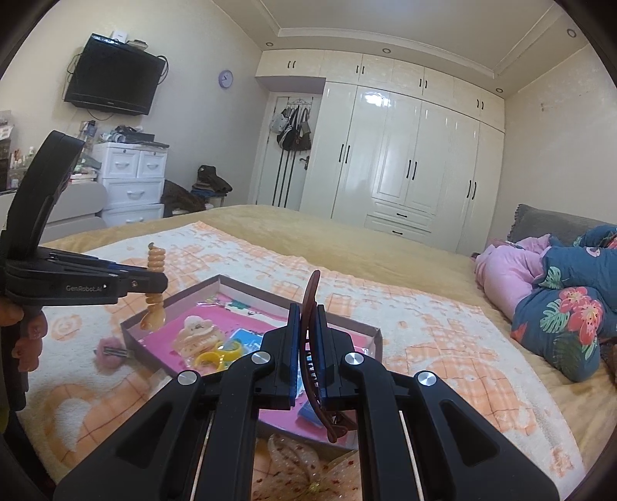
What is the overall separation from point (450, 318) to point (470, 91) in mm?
3119

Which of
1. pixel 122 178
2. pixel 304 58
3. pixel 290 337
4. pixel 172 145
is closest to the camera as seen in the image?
pixel 290 337

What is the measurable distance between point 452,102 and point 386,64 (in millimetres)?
930

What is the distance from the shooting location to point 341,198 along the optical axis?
8.808ft

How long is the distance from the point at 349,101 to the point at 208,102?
161.4cm

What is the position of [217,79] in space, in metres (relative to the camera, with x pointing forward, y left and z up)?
(1.939, 0.970, 1.902)

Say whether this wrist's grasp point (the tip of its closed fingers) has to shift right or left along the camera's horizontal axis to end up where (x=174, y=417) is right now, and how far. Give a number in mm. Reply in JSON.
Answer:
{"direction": "left", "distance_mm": 36}

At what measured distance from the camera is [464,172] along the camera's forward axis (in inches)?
86.80

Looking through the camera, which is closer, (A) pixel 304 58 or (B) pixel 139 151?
(B) pixel 139 151

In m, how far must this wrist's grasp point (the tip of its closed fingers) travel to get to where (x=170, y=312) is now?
0.276

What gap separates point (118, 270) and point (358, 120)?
112.54 inches

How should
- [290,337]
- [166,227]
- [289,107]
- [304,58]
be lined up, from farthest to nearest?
[289,107] > [304,58] > [166,227] > [290,337]

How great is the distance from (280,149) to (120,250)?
3161 mm

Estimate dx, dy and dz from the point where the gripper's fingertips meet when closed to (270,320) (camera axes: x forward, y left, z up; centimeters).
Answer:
(24.8, 6.0, -7.5)

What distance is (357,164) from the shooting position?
2.547m

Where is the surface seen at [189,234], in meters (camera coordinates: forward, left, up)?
(0.700, 0.379, 0.062)

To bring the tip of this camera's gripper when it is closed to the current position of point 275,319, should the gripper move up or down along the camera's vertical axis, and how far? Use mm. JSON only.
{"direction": "down", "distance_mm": 74}

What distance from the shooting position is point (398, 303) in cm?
53.3

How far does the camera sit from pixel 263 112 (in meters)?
3.095

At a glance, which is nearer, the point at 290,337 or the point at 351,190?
the point at 290,337

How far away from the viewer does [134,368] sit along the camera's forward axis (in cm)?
20.0

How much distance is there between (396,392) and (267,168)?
11.799 ft

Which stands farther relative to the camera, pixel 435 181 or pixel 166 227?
pixel 435 181

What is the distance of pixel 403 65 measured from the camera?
2.053 metres

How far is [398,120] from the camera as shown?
228.8 cm

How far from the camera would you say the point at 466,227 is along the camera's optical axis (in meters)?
2.337

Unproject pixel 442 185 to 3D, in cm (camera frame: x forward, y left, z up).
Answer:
(232.6, -157.3, 78.2)
